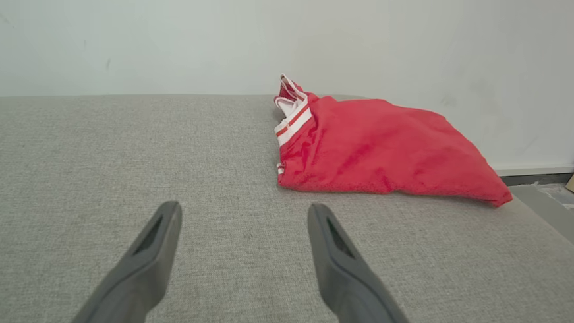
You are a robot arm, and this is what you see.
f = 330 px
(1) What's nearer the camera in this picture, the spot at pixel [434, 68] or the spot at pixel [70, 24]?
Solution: the spot at pixel [70, 24]
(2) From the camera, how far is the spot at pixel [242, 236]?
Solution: ~8.2 inches
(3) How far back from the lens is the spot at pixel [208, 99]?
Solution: ~16.5 inches
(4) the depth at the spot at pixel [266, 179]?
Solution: ~10.4 inches
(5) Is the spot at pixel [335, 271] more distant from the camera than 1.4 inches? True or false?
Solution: true
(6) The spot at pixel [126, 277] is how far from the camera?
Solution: ~2.7 inches
